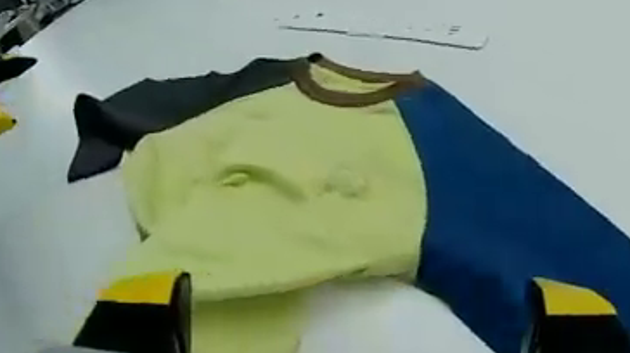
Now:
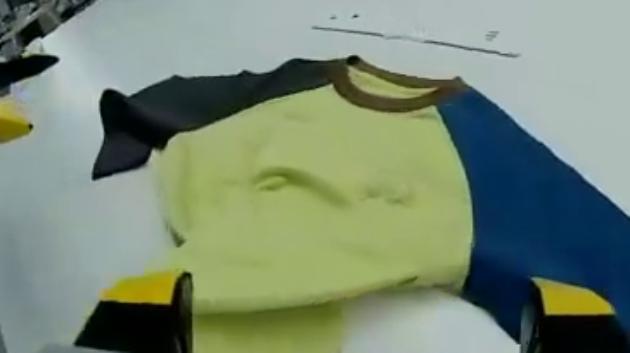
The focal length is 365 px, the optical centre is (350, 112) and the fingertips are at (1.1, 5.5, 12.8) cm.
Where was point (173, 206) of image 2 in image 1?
[141, 206]
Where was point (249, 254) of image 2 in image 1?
[209, 247]
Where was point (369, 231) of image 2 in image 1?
[325, 223]
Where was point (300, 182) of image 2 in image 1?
[261, 178]
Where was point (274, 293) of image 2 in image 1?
[235, 284]
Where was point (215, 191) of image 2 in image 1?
[181, 189]
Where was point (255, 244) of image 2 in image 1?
[214, 238]
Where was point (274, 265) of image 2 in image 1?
[235, 259]
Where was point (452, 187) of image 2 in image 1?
[408, 179]
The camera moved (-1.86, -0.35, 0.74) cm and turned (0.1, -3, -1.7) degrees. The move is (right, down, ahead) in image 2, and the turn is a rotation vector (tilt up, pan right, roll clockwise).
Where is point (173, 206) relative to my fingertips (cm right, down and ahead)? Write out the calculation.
Match in image 1: (141, 206)
Lens distortion: too large to triangulate
Depth by eye ≈ 25.2 cm
Right of the camera ≈ -13.6 cm
Down from the camera ≈ 7.3 cm
Offset = (right, down, depth) - fingertips = (-13.6, 7.3, 25.2) - (1.1, 5.5, 12.8) = (-14.7, 1.8, 12.4) cm
Between the fingers? no
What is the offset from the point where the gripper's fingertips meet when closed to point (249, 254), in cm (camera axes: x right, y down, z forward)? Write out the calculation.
Match in image 1: (209, 247)
Lens distortion: too large to triangulate
Depth by eye ≈ 19.5 cm
Right of the camera ≈ -5.9 cm
Down from the camera ≈ 8.2 cm
Offset = (right, down, depth) - fingertips = (-5.9, 8.2, 19.5) - (1.1, 5.5, 12.8) = (-7.0, 2.7, 6.7) cm
Between the fingers? no
